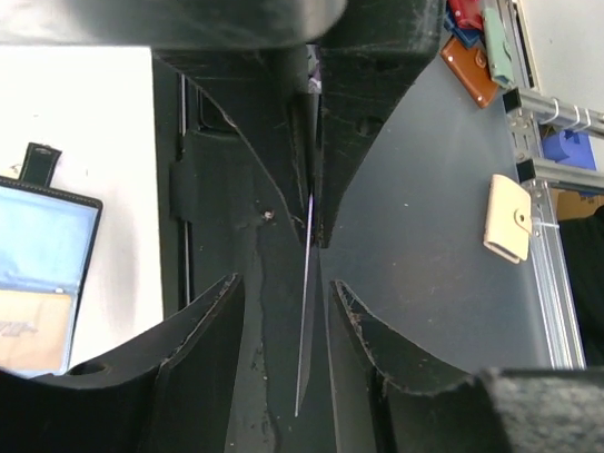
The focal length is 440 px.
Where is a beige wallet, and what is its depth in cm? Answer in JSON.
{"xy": [507, 217], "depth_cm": 59.6}
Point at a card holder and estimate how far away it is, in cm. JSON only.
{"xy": [12, 267], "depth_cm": 31.2}
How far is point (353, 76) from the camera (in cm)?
9.4
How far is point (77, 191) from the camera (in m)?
0.350
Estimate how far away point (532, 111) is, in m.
0.695
